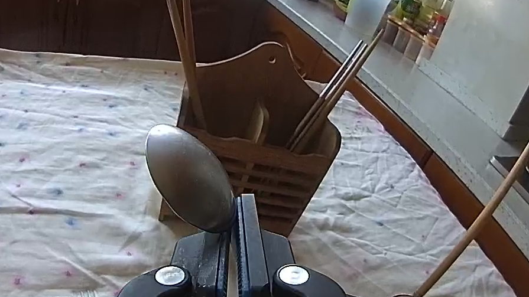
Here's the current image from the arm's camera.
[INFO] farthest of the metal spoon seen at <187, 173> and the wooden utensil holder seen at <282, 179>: wooden utensil holder
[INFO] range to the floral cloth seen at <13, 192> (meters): 0.317
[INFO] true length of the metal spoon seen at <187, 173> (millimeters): 36
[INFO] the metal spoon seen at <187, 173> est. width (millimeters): 19
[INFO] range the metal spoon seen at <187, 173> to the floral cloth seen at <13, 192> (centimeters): 30.8
